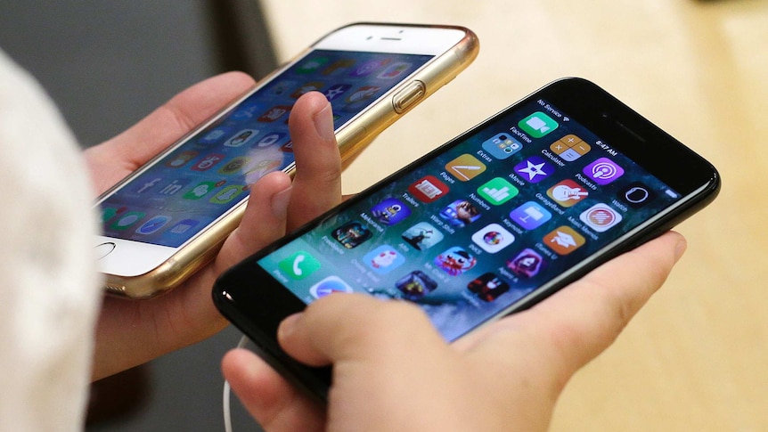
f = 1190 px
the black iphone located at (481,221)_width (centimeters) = 5.5
